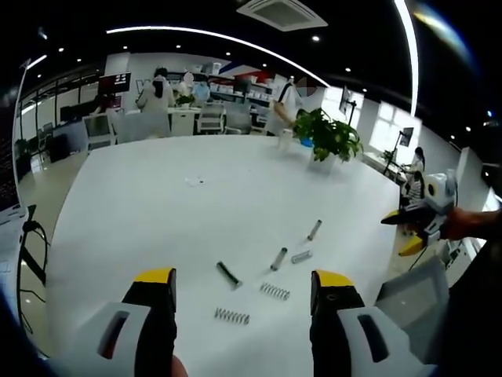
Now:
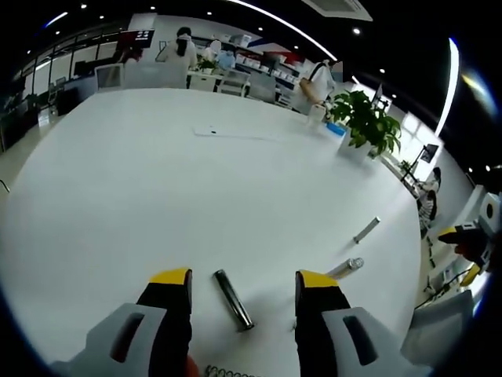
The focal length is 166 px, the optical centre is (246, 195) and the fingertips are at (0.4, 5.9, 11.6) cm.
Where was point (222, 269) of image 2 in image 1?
[221, 261]
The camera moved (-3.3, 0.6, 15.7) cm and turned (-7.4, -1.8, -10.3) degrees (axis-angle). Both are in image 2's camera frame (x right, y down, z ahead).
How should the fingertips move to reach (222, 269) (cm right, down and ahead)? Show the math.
Same point in image 1: (221, 261)
Lens distortion: small
Without the rotation = (221, 261) rotated by (7.4, 1.8, 10.3) degrees = (218, 232)
Shift in y = 232 - 269 = -37 px
Pixels from centre = 232 - 195 = 37 px
Depth = (focal length * move down - pixels from centre * move ahead) / shift = (166 * 0.6 - 37 * 15.7) / (-37) = (99.6 - 580.9) / (-37) = -481.3 / (-37) = 13.0 cm
Right of the camera ≈ -2.1 cm
Down from the camera ≈ 6.2 cm
Offset = (right, down, depth) - fingertips = (-2.1, 6.2, 13.0) - (0.4, 5.9, 11.6) = (-2.5, 0.3, 1.4) cm
Between the fingers? maybe
